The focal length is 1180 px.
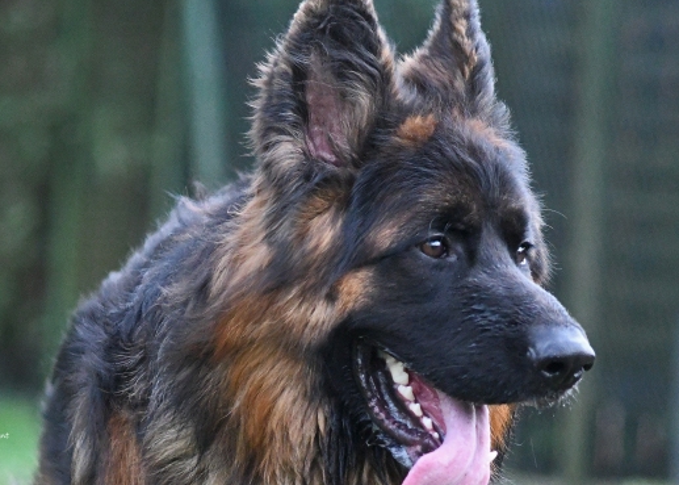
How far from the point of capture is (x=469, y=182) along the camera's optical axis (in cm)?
359

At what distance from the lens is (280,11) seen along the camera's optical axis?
915cm

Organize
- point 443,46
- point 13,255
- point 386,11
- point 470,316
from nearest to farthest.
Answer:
1. point 470,316
2. point 443,46
3. point 386,11
4. point 13,255

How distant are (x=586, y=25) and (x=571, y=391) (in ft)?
17.7

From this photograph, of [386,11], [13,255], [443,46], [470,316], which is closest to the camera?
[470,316]

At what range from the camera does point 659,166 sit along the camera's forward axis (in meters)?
8.62

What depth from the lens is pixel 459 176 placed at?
360cm

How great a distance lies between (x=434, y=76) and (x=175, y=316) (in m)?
1.19

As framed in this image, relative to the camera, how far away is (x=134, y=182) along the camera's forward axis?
1060 centimetres

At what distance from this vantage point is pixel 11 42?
13524 mm

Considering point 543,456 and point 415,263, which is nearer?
point 415,263

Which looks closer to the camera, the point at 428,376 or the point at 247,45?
the point at 428,376

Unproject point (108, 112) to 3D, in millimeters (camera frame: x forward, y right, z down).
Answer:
(10400, -2019, -1135)

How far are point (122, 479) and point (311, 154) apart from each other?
117 cm

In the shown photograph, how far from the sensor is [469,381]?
3401 mm

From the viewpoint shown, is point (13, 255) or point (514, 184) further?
point (13, 255)

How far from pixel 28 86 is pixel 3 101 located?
333mm

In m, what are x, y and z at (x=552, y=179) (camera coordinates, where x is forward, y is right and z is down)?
(8.72, 1.57, -0.47)

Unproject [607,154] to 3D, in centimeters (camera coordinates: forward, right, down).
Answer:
(872, 198, -65)

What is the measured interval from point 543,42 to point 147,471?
5.93m

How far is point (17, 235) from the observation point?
43.4 ft

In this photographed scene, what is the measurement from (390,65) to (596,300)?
515 cm

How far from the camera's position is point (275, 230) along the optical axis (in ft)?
11.8
